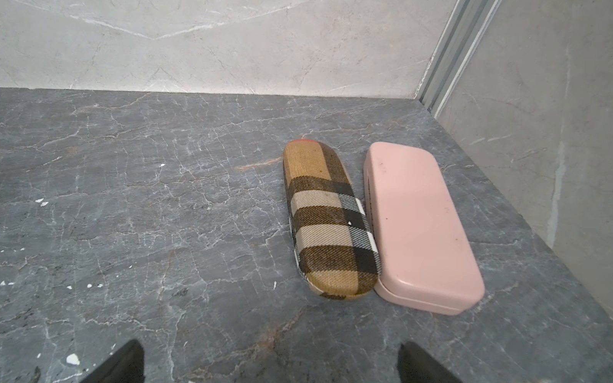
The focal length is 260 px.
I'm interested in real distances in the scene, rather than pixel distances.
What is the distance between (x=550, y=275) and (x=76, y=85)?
614mm

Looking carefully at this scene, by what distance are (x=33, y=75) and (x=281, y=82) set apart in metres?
0.37

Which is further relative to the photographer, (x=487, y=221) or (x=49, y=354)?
(x=487, y=221)

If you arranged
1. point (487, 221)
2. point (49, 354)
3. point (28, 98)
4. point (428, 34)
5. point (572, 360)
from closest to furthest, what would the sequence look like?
point (49, 354), point (572, 360), point (487, 221), point (28, 98), point (428, 34)

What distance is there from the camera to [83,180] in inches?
9.18

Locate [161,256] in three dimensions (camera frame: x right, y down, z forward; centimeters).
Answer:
(-11.7, 4.9, 19.3)

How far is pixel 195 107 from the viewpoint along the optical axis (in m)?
0.35

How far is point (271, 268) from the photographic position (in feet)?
0.66

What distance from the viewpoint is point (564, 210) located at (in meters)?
0.32

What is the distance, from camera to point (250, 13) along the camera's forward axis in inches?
14.20

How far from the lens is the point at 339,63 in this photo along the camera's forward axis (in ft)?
1.40

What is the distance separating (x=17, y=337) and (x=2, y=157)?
20.7cm

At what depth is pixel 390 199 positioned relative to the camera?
242 mm

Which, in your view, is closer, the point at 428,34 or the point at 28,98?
the point at 28,98

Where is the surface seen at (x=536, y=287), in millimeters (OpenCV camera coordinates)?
(187, 75, 234)

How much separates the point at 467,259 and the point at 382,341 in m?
0.09

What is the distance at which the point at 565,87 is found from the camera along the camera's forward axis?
325mm

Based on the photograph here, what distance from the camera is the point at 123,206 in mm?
219

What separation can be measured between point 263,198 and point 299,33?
0.26m

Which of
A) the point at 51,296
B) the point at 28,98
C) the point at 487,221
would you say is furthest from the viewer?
the point at 28,98

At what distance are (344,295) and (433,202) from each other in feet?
0.41

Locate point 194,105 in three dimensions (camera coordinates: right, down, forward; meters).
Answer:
(-0.161, -0.114, 0.357)

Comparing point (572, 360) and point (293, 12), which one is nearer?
point (572, 360)
